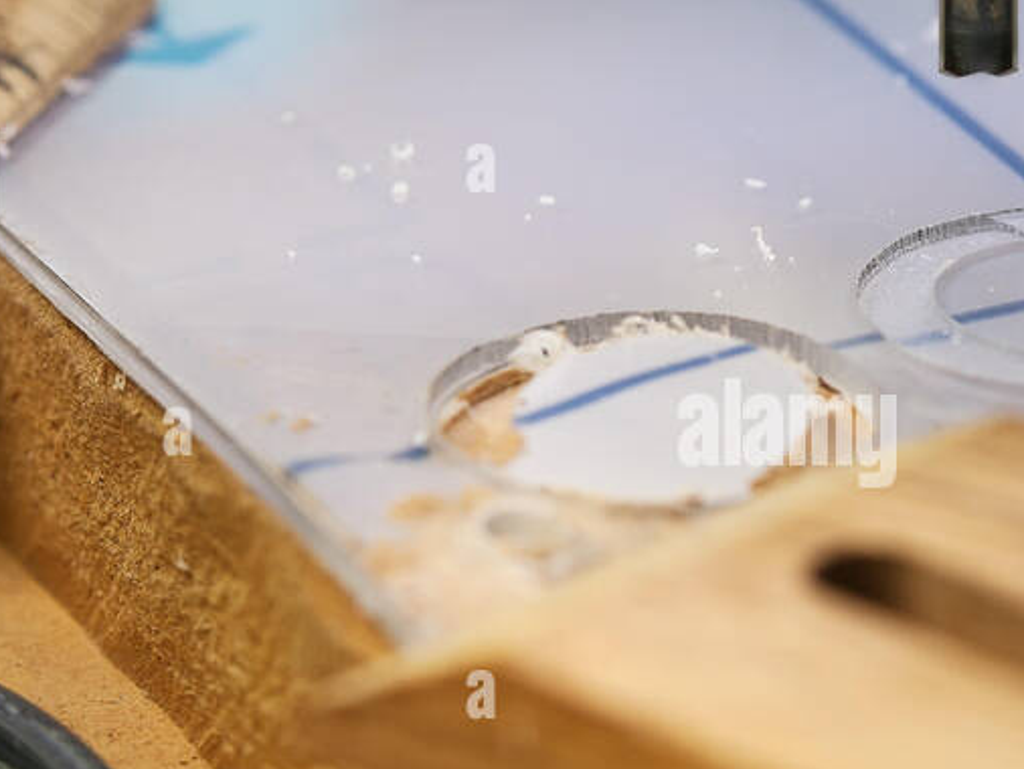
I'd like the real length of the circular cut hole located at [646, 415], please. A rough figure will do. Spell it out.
Three centimetres.

